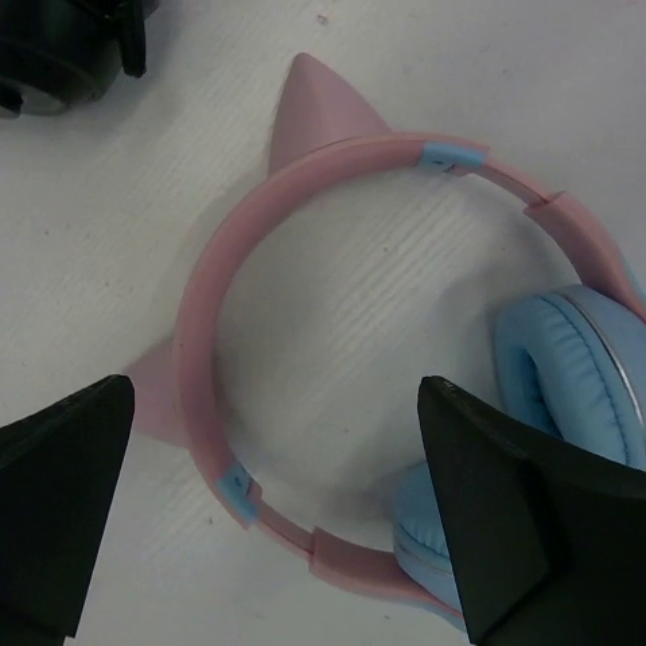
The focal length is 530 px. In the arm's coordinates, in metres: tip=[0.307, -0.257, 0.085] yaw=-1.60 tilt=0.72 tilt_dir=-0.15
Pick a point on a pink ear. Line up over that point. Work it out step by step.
Pink ear: pixel (158, 420)
Where the gripper would land: (262, 336)
Gap right in the picture ≈ -0.047 m
Gap up in the picture ≈ -0.036 m
Picture right, in the arm's axes = (cos(yaw), sin(yaw)) = (cos(-1.60), sin(-1.60)) = (-0.029, -1.000)
Picture up, in the arm's axes = (-sin(yaw), cos(yaw)) = (1.000, -0.029)
Move = gap right * picture right + gap up * picture up = -0.047 * (-0.029, -1.000) + (-0.036) * (1.000, -0.029) = (-0.035, 0.048) m
New position = tip + move = (0.307, -0.257) + (-0.035, 0.048) = (0.272, -0.209) m
Distance to move = sqrt((-0.035)^2 + 0.048^2) = 0.059 m
Lined up to begin with (within 0.02 m)? 0.059 >= 0.02, so no
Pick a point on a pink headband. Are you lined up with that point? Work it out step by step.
Pink headband: pixel (325, 155)
Where the gripper would land: (262, 336)
Gap right in the picture ≈ 0.022 m
Gap up in the picture ≈ 0.072 m
Picture right, in the arm's axes = (cos(yaw), sin(yaw)) = (cos(-1.60), sin(-1.60)) = (-0.029, -1.000)
Picture up, in the arm's axes = (-sin(yaw), cos(yaw)) = (1.000, -0.029)
Move = gap right * picture right + gap up * picture up = 0.022 * (-0.029, -1.000) + 0.072 * (1.000, -0.029) = (0.071, -0.024) m
New position = tip + move = (0.307, -0.257) + (0.071, -0.024) = (0.378, -0.281) m
Distance to move = sqrt(0.071^2 + (-0.024)^2) = 0.075 m
Lined up (within 0.02 m)? 0.075 >= 0.02, so no
